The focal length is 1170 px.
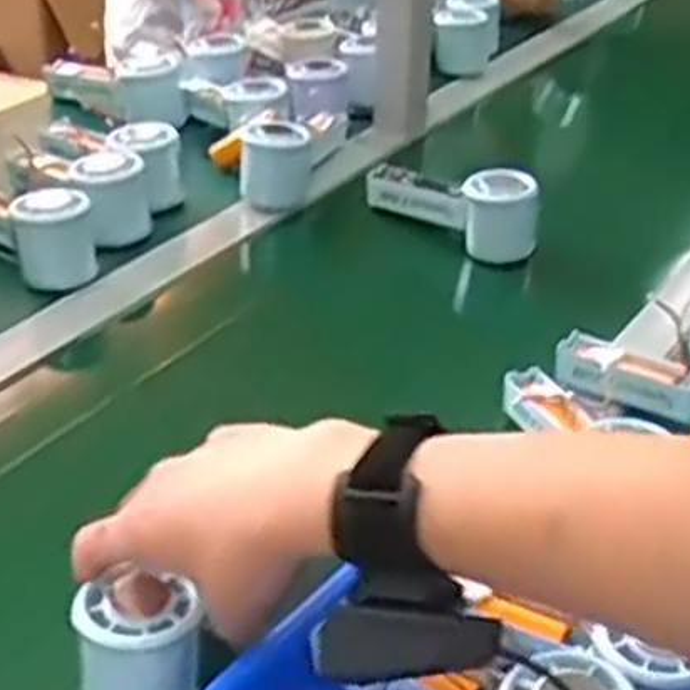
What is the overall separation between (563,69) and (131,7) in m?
0.718

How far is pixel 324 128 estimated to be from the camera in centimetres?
107.6

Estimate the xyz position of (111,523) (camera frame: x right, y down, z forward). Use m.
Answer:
(-0.103, 0.079, 0.527)

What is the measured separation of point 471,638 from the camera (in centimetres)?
43.3

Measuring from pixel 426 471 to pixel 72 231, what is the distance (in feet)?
1.692

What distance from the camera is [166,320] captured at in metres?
1.069

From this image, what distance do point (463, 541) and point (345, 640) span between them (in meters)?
0.069

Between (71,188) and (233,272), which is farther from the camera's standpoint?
(233,272)

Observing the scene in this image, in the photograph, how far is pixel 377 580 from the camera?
0.443 m

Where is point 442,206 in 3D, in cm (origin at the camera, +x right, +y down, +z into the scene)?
(8.1, -11.5, 96.9)

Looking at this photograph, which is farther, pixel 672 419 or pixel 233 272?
pixel 233 272

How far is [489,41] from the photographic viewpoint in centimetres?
130.0

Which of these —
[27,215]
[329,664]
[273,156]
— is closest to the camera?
[329,664]

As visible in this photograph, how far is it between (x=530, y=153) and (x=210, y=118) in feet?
3.595

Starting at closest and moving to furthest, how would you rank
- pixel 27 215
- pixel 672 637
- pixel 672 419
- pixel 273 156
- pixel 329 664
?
pixel 672 637, pixel 329 664, pixel 672 419, pixel 27 215, pixel 273 156

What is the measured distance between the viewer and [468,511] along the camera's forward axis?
406mm

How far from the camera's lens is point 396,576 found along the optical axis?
439 millimetres

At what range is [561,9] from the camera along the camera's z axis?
144.7 centimetres

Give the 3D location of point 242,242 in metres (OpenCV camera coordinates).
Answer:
(-0.089, -0.089, 1.028)

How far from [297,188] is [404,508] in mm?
598

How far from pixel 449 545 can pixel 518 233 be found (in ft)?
1.786

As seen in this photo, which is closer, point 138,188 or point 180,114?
point 138,188

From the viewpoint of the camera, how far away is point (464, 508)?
407 millimetres
